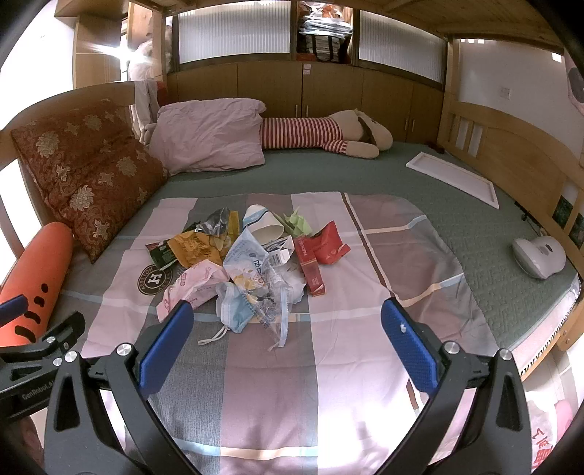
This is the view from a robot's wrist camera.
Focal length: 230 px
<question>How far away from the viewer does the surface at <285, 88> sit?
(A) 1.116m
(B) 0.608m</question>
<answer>A</answer>
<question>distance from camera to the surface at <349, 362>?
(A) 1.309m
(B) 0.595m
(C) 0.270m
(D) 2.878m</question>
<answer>C</answer>
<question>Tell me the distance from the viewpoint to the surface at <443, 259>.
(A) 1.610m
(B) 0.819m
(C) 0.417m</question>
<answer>C</answer>
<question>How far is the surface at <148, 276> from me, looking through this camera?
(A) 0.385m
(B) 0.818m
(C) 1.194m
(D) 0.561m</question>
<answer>A</answer>
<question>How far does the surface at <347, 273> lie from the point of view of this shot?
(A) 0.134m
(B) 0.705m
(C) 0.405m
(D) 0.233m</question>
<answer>C</answer>
